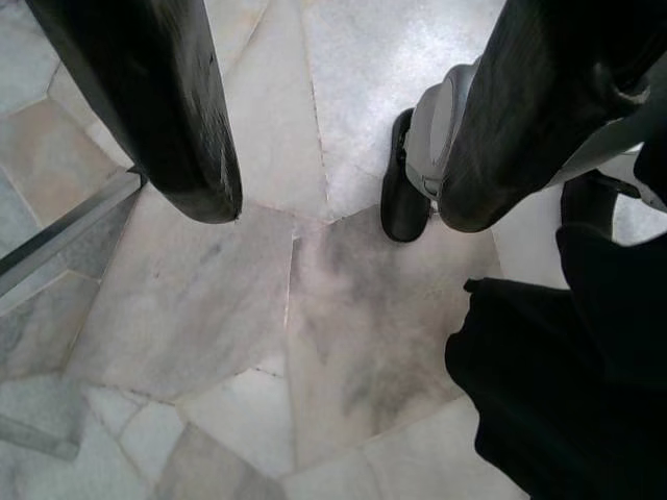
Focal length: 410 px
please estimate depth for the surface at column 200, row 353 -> 627 millimetres
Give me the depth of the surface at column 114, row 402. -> 625 millimetres
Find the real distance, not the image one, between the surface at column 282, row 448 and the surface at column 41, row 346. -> 394 millimetres
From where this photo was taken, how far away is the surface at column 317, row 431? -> 627 millimetres
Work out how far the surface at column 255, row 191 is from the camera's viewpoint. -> 624 millimetres
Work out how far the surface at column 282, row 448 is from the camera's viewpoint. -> 626 millimetres
